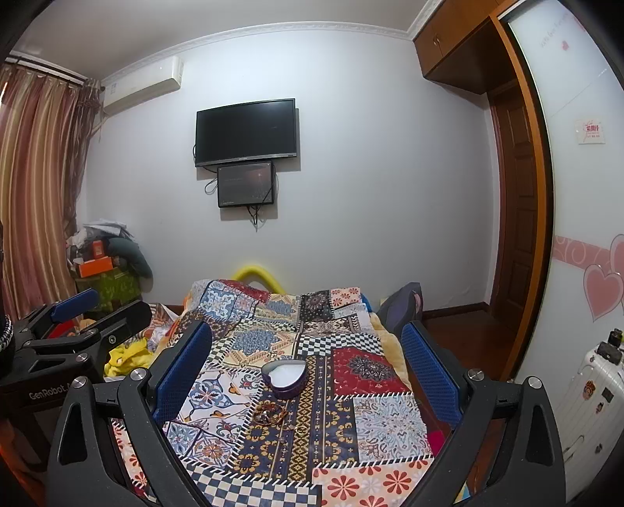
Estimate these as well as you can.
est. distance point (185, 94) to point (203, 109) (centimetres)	26
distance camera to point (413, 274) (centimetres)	175
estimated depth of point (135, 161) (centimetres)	155
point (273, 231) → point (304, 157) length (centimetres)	57
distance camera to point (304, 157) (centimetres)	157
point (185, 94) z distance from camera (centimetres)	144
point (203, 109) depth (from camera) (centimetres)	148
